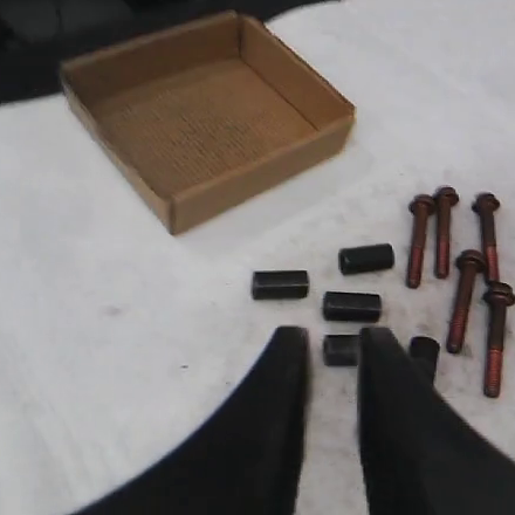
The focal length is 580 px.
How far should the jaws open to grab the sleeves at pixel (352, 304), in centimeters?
1.7 cm

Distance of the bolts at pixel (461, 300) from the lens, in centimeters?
37.4 cm

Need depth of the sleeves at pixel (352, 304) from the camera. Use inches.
13.7 in

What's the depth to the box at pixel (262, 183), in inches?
15.9 in

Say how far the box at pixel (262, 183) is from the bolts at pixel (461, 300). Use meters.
0.156 m

